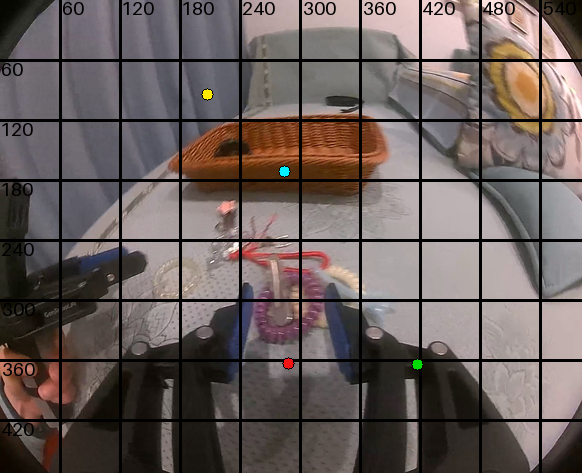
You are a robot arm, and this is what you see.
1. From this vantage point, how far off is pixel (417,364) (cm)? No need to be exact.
~6 cm
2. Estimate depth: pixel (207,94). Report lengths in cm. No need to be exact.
~76 cm
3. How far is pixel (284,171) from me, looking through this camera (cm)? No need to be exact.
~24 cm
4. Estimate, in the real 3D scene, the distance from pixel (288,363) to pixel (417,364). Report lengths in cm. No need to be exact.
~9 cm
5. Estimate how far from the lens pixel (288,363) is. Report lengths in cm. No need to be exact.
~13 cm
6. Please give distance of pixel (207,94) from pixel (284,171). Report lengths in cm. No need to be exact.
~81 cm
